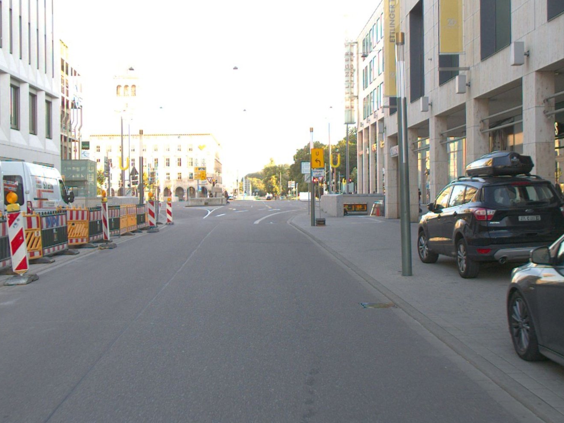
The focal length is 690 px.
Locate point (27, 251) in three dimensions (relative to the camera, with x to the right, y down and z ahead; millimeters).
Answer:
(-5546, 841, 14960)

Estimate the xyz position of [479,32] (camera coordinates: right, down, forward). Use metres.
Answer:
(6.29, -5.44, 22.23)

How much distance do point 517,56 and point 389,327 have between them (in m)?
11.9

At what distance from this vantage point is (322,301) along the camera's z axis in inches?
407

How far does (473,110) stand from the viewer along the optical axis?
22.8m

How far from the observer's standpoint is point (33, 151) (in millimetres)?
32904

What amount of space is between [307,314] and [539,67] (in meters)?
11.4

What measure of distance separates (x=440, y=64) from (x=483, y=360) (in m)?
21.6

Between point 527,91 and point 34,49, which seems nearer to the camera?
point 527,91

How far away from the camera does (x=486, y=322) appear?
8.47 metres

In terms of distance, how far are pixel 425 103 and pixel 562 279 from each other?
905 inches

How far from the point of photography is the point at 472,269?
39.7 ft

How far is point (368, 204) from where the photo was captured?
5558cm

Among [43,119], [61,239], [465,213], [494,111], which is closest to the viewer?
[465,213]

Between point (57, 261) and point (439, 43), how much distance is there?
14.0 m

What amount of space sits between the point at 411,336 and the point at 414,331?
273mm

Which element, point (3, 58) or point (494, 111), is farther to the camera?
point (3, 58)

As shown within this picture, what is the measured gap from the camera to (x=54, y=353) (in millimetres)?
6991

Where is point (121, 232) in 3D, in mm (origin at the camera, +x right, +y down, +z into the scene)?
(-5699, 697, 24538)

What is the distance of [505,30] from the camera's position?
2188 centimetres

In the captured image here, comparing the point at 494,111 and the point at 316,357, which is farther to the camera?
the point at 494,111

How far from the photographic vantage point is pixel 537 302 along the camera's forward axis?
6165 mm

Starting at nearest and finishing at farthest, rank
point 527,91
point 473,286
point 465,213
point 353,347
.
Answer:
point 353,347 < point 473,286 < point 465,213 < point 527,91
